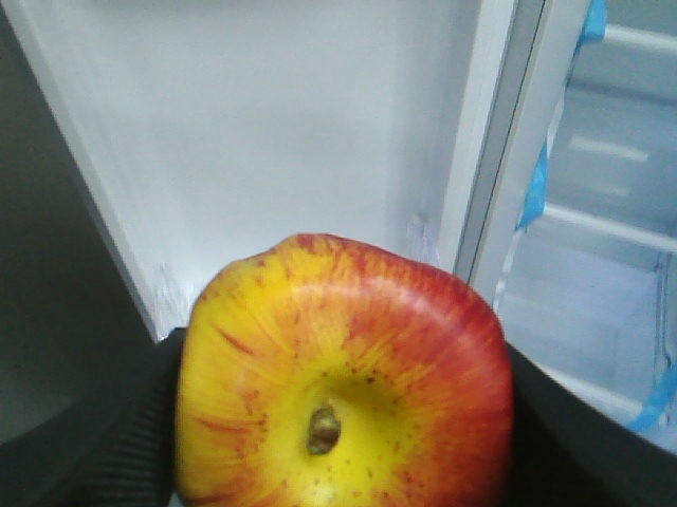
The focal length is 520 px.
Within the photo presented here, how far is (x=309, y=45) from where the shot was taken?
393 mm

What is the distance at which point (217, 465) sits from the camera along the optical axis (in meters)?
0.089

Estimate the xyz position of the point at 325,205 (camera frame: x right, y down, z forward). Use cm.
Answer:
(-1.4, -3.0, 51.6)

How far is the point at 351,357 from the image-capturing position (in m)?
0.094

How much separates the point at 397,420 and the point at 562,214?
777 millimetres

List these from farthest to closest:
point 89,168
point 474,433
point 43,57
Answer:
point 89,168, point 43,57, point 474,433

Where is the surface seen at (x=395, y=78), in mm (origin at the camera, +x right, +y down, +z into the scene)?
(45, -128, 426)

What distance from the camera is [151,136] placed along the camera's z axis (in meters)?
0.421

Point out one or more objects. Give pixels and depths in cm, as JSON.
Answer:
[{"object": "apple", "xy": [344, 374], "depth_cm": 9.5}]

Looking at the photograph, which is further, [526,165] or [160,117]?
[526,165]

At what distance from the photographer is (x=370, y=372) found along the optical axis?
0.094m

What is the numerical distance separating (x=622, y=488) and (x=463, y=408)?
0.032 metres

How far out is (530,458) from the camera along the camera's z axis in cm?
8.4

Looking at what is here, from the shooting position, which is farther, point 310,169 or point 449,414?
point 310,169

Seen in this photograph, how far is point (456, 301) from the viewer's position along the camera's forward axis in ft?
0.315

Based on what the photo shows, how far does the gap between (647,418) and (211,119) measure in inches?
32.49

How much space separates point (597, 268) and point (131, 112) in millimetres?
1025

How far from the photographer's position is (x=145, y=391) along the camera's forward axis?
8.5cm
